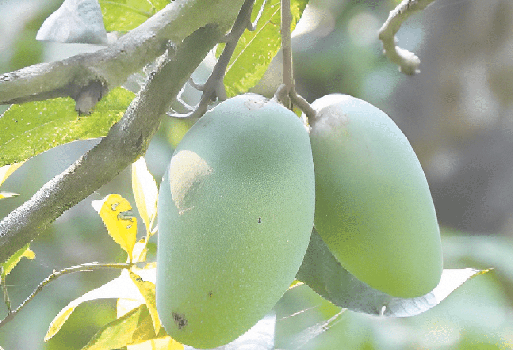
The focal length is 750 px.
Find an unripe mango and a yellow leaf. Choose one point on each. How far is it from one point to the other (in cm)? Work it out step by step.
Unripe mango: at (373, 199), depth: about 32.2 cm
Yellow leaf: at (101, 292), depth: about 40.8 cm
Offset in the image plane: about 14.5 cm
Depth offset = 40.8 - 32.2 = 8.6 cm
Distance = sqrt(offset in the image plane^2 + depth offset^2) = sqrt(14.5^2 + 8.6^2) = 16.9 cm
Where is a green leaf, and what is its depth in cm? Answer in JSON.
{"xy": [364, 294], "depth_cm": 38.7}
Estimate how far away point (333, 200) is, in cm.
32.5
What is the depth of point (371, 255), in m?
0.33
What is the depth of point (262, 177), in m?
0.30
